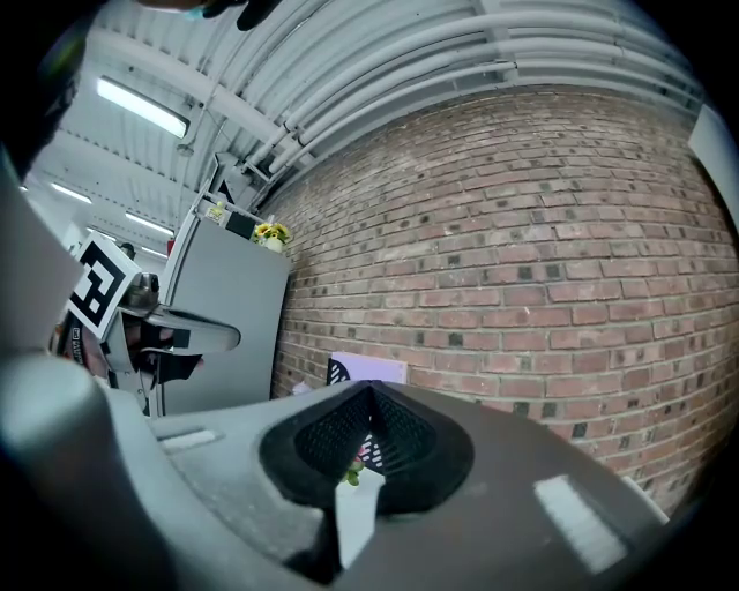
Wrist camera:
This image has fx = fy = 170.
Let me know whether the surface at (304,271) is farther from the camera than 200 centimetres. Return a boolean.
false

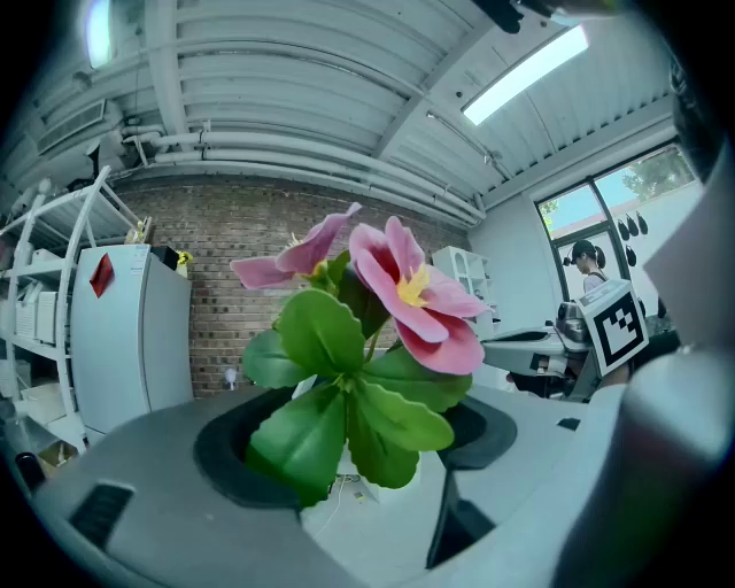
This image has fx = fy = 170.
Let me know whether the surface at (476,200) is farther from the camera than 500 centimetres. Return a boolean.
false

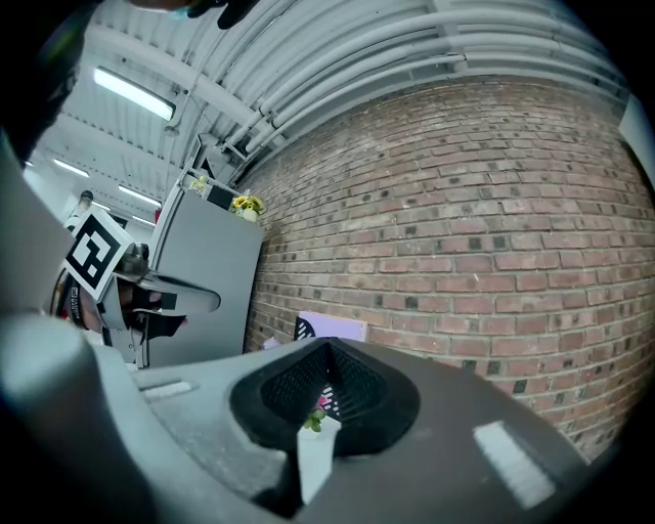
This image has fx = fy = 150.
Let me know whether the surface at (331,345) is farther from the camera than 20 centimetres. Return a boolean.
false

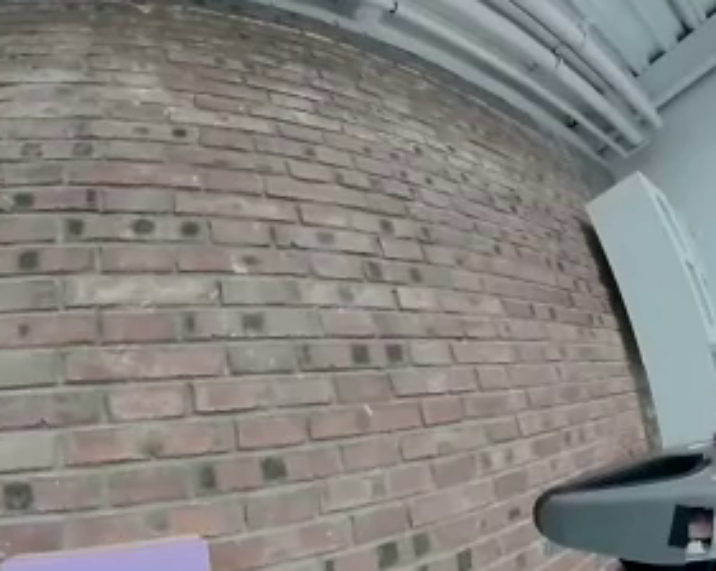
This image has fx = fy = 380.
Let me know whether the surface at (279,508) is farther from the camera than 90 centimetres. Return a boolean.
false

